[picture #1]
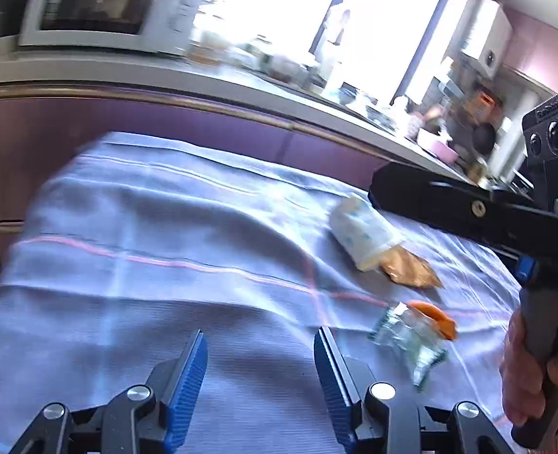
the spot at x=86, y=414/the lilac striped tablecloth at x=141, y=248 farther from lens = lilac striped tablecloth at x=141, y=248
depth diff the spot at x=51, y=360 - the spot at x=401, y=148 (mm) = -809
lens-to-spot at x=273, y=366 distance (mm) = 159
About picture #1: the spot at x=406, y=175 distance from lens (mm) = 153
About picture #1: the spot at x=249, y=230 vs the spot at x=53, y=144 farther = spot at x=53, y=144
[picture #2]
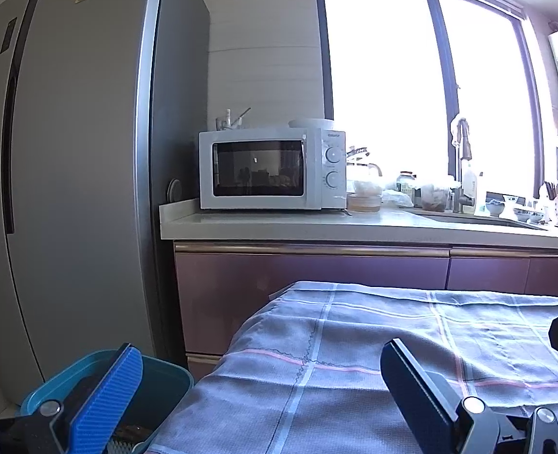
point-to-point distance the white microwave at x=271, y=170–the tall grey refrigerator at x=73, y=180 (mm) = 554
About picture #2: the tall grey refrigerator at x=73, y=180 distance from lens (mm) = 599
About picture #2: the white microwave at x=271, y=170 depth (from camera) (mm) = 880
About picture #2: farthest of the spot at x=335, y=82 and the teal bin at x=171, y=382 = spot at x=335, y=82
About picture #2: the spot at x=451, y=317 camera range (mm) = 366
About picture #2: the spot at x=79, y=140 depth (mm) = 585
